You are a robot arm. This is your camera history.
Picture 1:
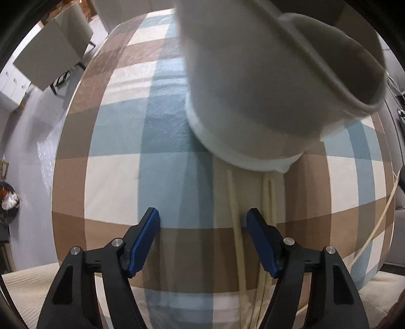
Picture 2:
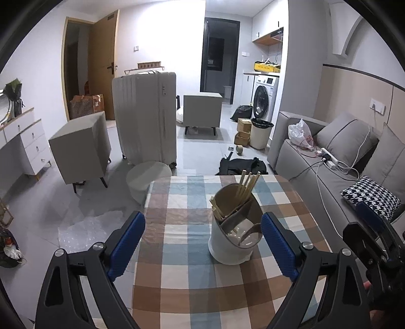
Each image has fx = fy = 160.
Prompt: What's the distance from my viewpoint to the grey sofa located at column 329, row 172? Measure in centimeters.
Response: 70.4 cm

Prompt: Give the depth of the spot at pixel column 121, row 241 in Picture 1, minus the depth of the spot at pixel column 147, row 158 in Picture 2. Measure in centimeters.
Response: -92.6 cm

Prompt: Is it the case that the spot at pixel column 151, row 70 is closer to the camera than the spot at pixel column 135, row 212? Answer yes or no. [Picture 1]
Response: no

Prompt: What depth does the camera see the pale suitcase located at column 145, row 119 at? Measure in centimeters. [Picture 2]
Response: 84.6 cm

